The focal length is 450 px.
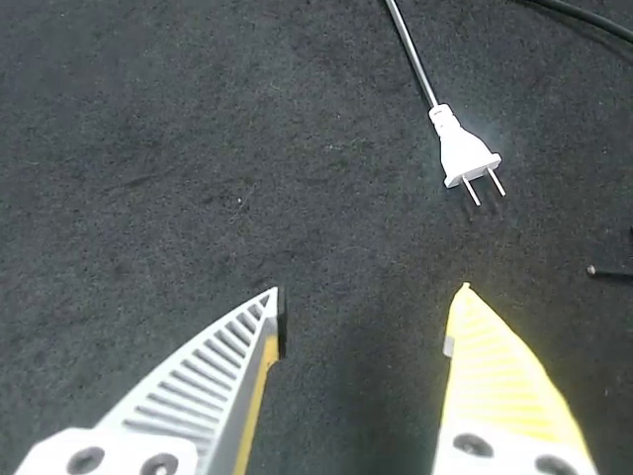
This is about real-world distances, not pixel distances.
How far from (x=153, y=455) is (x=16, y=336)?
0.457 feet

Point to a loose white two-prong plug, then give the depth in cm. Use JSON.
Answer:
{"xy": [464, 152], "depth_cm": 20.1}

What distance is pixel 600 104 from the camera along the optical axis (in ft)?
0.735

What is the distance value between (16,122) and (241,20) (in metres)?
0.116

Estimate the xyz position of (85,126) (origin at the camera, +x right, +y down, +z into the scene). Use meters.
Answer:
(-0.100, -0.048, 0.206)

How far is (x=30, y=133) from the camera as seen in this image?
203 mm

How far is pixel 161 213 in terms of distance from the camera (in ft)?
0.643

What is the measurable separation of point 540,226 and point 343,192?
9.0 centimetres

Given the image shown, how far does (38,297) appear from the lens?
18.2 centimetres

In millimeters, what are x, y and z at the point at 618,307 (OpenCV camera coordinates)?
(135, 32, 195)

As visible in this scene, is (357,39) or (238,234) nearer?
(238,234)

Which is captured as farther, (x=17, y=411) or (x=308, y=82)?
(x=308, y=82)

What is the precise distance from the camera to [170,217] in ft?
0.641

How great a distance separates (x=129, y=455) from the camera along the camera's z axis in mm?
71

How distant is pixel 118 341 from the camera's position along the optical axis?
179 mm

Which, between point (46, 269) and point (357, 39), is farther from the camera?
point (357, 39)

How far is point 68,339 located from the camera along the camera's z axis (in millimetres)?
178

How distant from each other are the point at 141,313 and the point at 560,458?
155 mm
